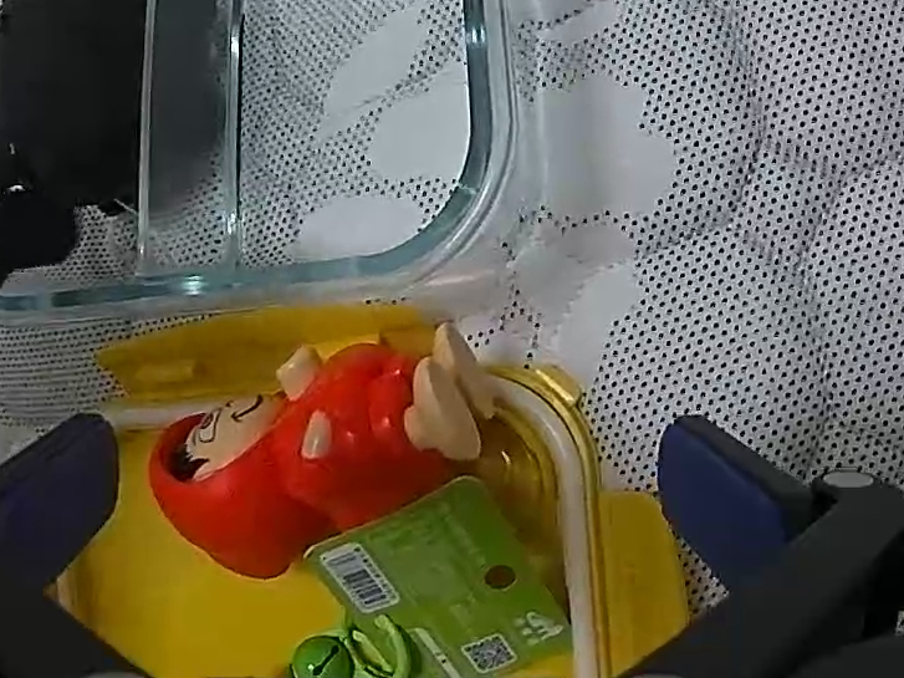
If the picture were mirrored top-to-bottom, would the red doll then sit nearer the bottom edge than the green tag seen at (442, 566)?
Answer:
yes
Counting pixel rows from the top of the image, which of the green tag seen at (442, 566) or the red doll has the lower row index?
Answer:
the red doll
